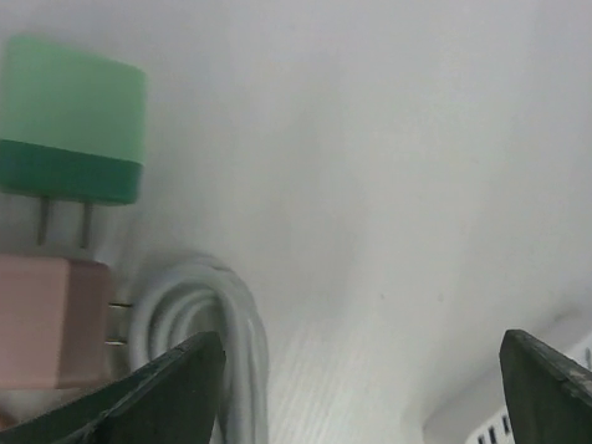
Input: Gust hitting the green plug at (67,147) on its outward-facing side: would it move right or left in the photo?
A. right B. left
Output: A. right
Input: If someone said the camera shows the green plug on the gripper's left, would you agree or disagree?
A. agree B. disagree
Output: A. agree
